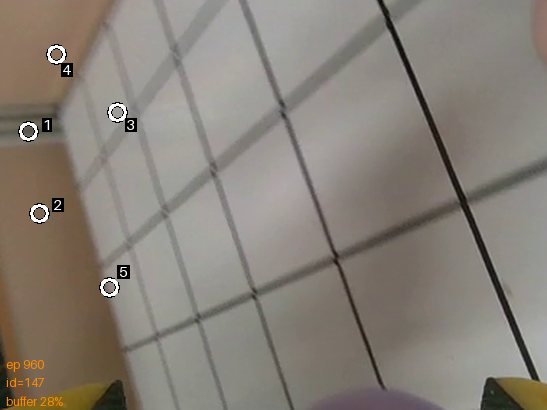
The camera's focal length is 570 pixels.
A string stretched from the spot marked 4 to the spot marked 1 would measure 0.148 metres.
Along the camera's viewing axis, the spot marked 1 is 0.757 metres out.
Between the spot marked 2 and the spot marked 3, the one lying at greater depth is the spot marked 2.
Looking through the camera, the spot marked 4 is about 0.654 metres away.
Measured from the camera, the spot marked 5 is 0.667 metres away.
